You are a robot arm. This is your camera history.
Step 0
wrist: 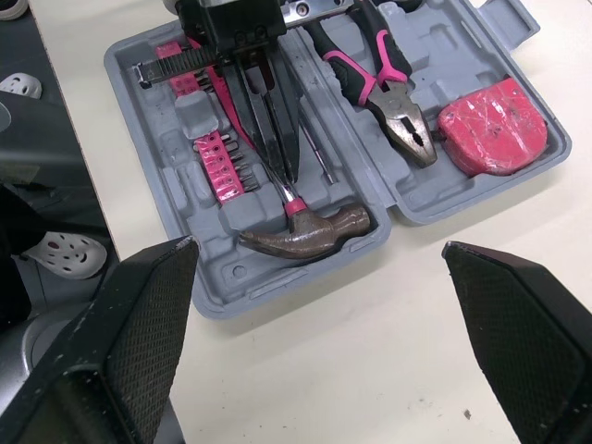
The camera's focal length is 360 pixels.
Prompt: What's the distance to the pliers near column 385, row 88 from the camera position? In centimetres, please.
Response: 23.9 centimeters

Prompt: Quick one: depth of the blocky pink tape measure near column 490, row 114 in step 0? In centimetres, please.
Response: 22.5 centimeters

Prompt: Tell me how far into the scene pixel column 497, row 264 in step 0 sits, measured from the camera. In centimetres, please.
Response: 7.8 centimeters

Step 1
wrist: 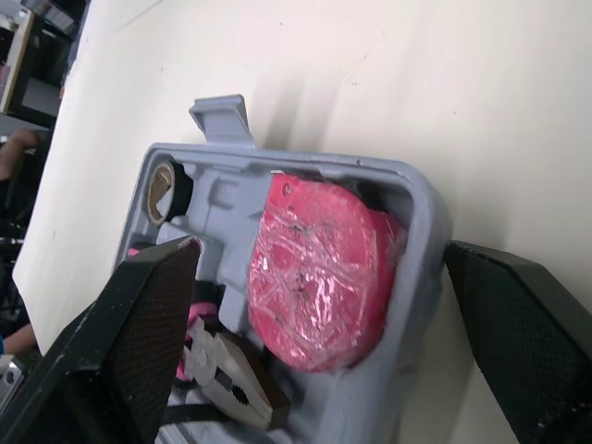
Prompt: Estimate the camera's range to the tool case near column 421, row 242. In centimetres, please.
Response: 8.2 centimeters

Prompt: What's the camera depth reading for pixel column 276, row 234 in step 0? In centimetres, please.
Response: 21.6 centimeters

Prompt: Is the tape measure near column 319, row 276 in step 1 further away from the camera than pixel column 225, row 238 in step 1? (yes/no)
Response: no

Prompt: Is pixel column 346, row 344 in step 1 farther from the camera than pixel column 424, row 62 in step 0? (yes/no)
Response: no

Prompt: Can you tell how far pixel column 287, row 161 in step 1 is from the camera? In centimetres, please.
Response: 11.9 centimeters

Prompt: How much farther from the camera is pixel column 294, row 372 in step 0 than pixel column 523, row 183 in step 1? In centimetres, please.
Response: 11.6 centimeters

